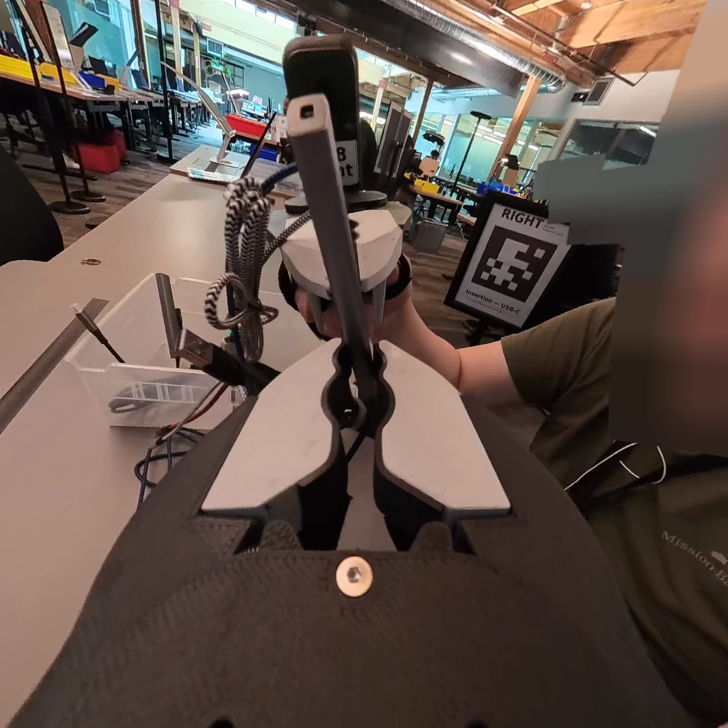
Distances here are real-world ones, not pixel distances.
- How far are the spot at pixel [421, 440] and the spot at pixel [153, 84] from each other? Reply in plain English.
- It's about 24.2 feet.
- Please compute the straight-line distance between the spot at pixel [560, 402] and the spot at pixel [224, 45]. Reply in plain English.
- About 23.4 feet.
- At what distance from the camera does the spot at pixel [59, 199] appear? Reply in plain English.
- Roughly 8.6 feet from the viewpoint.
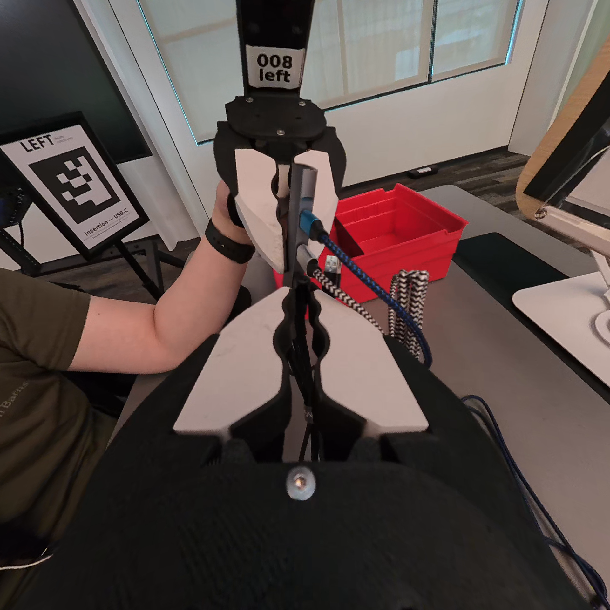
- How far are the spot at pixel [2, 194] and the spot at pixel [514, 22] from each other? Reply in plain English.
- It's about 12.6 feet.
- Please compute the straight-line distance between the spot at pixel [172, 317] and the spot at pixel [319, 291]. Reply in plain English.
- About 1.0 feet.
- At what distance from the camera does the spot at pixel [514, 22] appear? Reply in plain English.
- Roughly 7.1 feet from the viewpoint.
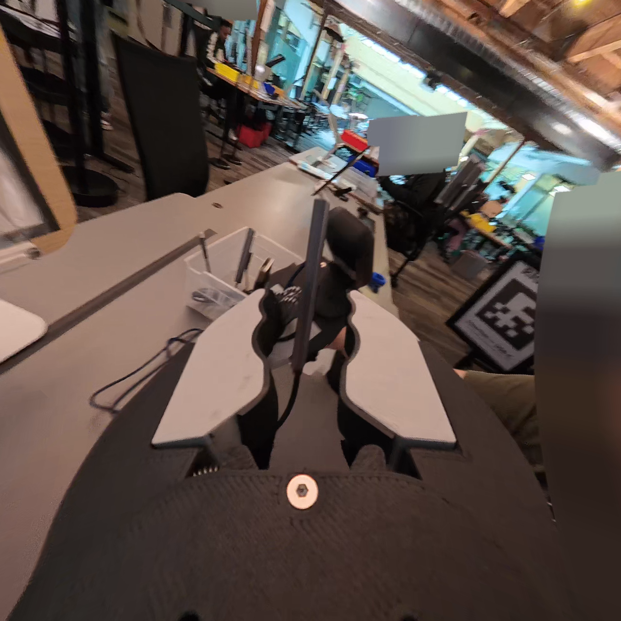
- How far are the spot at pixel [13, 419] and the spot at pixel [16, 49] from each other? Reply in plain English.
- It's about 11.0 feet.
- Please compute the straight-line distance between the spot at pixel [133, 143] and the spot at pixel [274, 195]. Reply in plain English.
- About 7.7 feet.
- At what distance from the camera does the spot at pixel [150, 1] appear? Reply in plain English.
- Roughly 8.4 feet from the viewpoint.
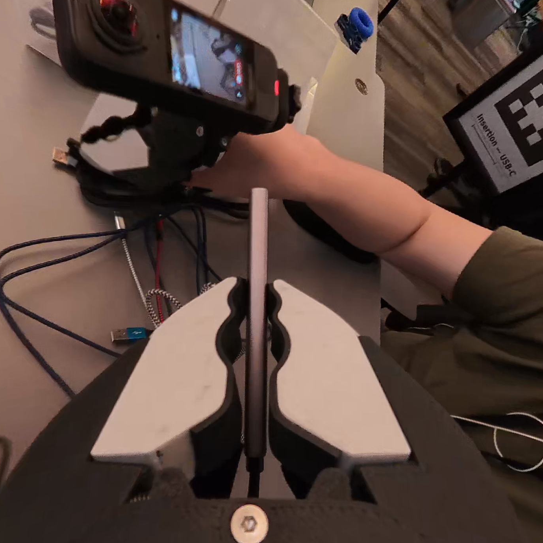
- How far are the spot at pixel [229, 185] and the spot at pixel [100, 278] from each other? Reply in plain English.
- It's about 0.5 feet.
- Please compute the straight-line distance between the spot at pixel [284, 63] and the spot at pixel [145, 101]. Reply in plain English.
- About 1.2 feet.
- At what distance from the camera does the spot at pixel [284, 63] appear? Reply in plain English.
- Roughly 1.5 feet from the viewpoint.
